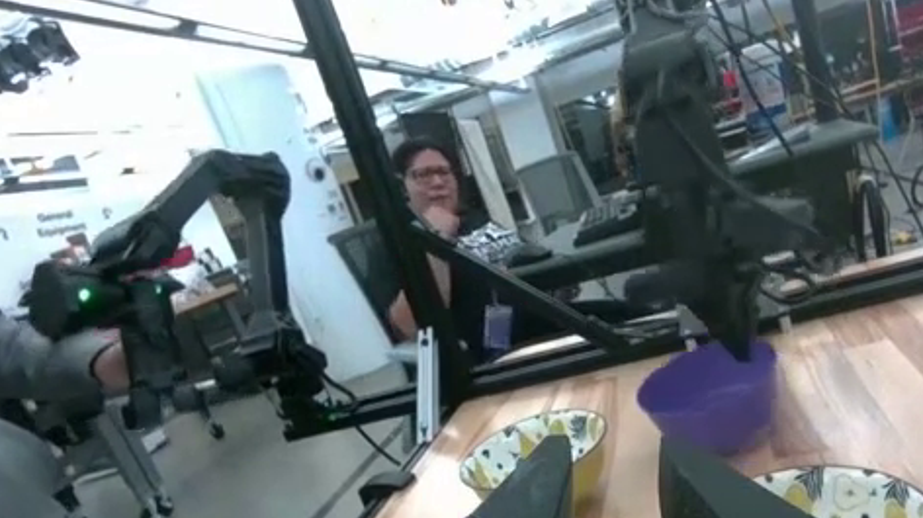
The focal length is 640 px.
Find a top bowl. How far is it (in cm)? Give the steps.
Position in the image: (679, 395)
Opposite edges: (638, 397), (773, 397)
Apparent span = 773 - 638 = 135 px
Actual span ≈ 11.1 cm
Depth = focal length × actual span / apparent span = 640 × 11.1 / 135 = 52.6 cm
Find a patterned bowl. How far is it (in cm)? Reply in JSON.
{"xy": [857, 499], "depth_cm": 33.1}
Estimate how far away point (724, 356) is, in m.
0.574
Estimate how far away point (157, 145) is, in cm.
362.7
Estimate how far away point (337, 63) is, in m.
0.715
